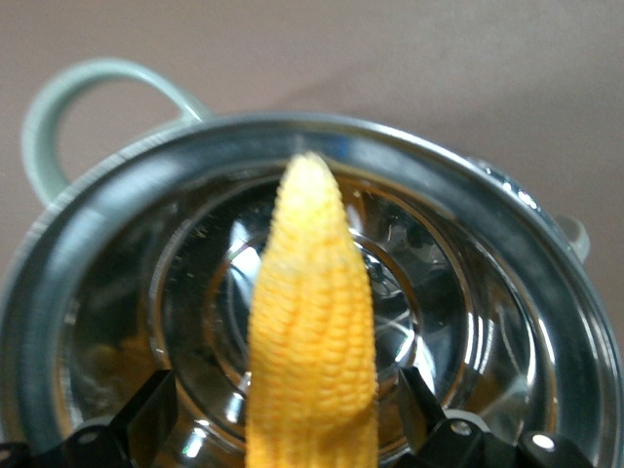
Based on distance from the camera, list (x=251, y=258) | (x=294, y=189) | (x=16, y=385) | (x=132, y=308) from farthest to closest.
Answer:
(x=251, y=258), (x=132, y=308), (x=16, y=385), (x=294, y=189)

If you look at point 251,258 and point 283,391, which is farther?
point 251,258

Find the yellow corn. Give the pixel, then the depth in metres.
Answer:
(312, 292), 0.121 metres

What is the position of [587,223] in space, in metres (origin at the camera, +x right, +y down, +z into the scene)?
(0.174, -0.008, 0.238)

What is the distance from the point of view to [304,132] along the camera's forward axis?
116 millimetres

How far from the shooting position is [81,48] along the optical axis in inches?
9.61

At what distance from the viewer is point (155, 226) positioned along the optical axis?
0.566ft

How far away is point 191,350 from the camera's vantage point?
9.16 inches

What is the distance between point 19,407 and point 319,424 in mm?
121

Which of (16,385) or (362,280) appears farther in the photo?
(16,385)

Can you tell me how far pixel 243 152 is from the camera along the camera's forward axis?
0.400 ft

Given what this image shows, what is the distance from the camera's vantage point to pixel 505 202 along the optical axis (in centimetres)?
10.9

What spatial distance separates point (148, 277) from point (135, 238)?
46mm

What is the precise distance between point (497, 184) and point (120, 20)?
0.825 ft

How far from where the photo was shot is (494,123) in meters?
0.231

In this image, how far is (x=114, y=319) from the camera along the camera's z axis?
0.184m

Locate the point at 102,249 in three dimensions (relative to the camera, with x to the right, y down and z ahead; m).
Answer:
(-0.080, 0.005, 0.141)

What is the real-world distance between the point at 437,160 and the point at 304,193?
0.040m
